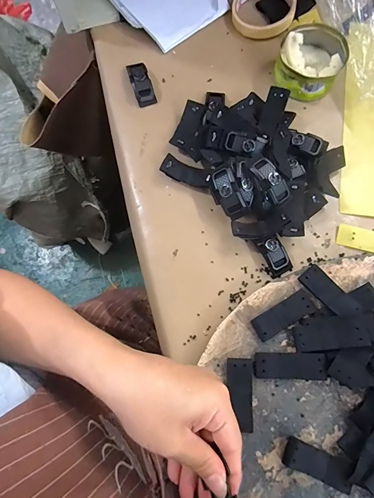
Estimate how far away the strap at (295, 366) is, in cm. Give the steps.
Edge pixels: (254, 365), (325, 367)
Actual span ≈ 7.1 cm
Span in pixels = √((325 − 254)² + (367 − 365)²) = 71 px
Focal length ≈ 310 px
Distance = focal length × actual span ÷ span in pixels = 310 × 7.1 ÷ 71 = 31.0 cm
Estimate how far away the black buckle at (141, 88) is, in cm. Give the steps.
Edge pixels: (134, 64), (149, 106)
Actual span ≈ 5.9 cm
Span in pixels = √((149 − 134)² + (106 − 64)²) = 45 px
Distance = focal length × actual span ÷ span in pixels = 310 × 5.9 ÷ 45 = 40.6 cm
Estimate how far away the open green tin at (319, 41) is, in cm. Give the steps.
Edge pixels: (310, 23), (310, 102)
Actual span ≈ 10.1 cm
Span in pixels = 102 − 23 = 79 px
Distance = focal length × actual span ÷ span in pixels = 310 × 10.1 ÷ 79 = 39.6 cm
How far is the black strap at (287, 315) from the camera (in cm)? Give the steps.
Edge pixels: (255, 332), (310, 298)
Actual span ≈ 6.8 cm
Span in pixels = √((310 − 255)² + (332 − 298)²) = 65 px
Distance = focal length × actual span ÷ span in pixels = 310 × 6.8 ÷ 65 = 32.4 cm
